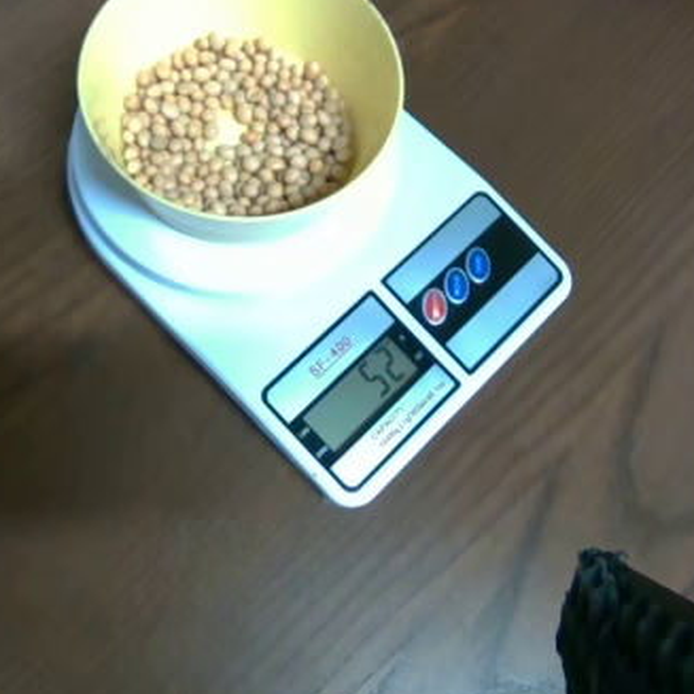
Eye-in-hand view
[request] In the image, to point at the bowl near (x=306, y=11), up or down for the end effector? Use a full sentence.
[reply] Pointing the TCP at the bowl means moving it in the image up.
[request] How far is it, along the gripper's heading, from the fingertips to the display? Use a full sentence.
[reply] In the pointing direction, the distance still to close between the jaws and the display is 18.3 centimetres.
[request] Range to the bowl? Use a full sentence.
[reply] Measured from the camera, the bowl is 28.2 centimetres away.
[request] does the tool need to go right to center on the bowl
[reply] Yes.
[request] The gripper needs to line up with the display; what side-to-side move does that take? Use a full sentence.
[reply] In the left-right direction, the display is displaced from the claw by 5.4 centimetres to the right.
